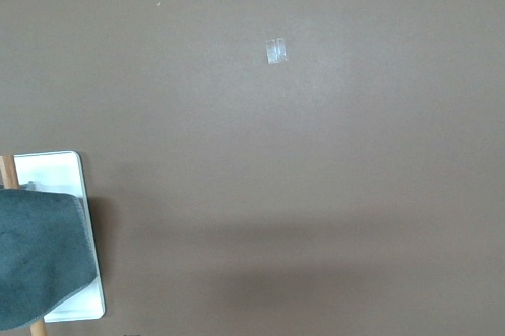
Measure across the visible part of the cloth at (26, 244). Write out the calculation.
Actual size ≈ 15.9 cm
Endpoints: (26, 190), (26, 325)
Size in pixels = 325 − 190 = 135 px
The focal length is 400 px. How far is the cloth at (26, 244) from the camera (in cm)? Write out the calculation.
Distance = focal length × actual size / size in pixels = 400 × 15.9 / 135 = 47.1 cm
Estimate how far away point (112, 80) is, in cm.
51.9
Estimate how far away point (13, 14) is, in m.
0.51
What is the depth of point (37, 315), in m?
0.46
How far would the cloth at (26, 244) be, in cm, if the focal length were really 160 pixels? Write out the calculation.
Distance = focal length × actual size / size in pixels = 160 × 15.9 / 135 = 18.8 cm
